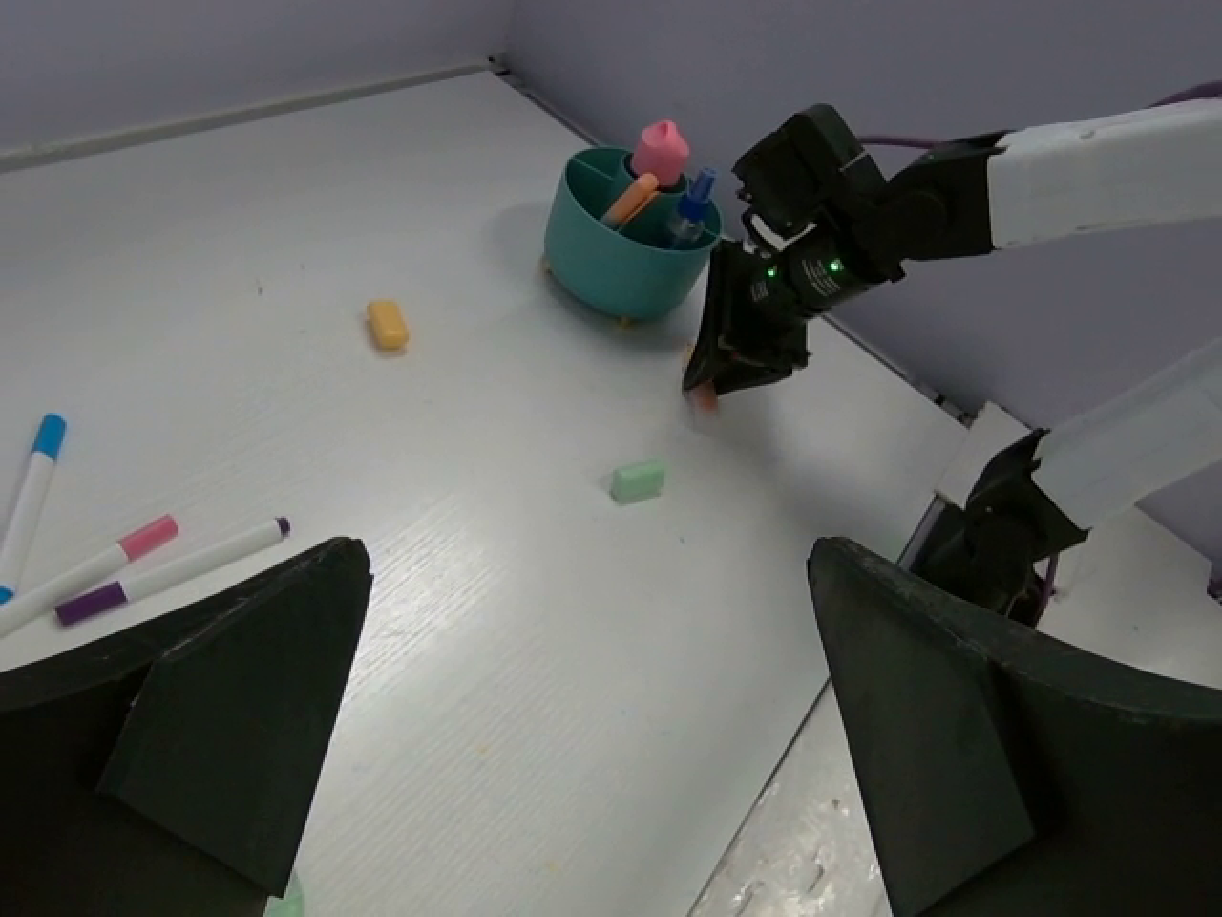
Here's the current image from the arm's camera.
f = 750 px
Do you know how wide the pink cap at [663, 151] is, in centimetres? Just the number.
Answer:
4.0
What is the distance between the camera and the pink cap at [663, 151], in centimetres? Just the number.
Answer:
59.8
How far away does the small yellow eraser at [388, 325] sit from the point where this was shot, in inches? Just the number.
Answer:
22.3
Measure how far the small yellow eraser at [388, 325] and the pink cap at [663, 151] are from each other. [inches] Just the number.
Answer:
10.2
